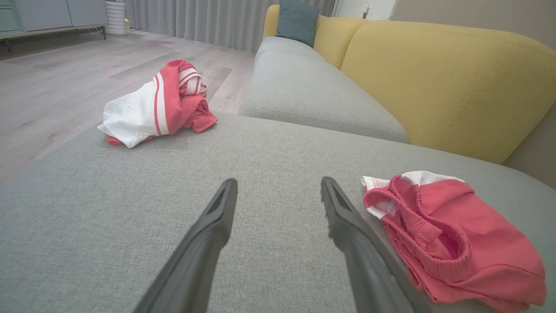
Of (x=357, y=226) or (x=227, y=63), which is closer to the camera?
(x=357, y=226)

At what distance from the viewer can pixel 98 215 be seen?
0.200m

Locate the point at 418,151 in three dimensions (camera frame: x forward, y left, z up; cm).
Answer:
(45.7, -30.6, 3.0)

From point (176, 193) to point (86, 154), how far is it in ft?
0.493

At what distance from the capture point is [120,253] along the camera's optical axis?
0.579 feet

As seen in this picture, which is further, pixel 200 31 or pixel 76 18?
pixel 200 31

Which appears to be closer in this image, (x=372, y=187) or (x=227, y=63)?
(x=372, y=187)

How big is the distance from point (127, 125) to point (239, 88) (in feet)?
5.235

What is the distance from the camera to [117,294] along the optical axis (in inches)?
6.07

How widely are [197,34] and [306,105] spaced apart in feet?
11.225

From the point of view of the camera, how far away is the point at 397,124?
2.362 feet

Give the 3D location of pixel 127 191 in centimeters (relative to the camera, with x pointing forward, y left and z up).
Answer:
(22.7, 16.3, -2.8)

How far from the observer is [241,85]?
1.833 metres

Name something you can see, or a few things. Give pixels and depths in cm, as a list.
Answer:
- garment (152, 106): 29.3 cm

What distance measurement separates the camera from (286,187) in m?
0.271

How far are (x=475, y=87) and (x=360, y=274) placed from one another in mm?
753

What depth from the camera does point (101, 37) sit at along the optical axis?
2.330 metres

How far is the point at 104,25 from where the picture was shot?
2.267 metres
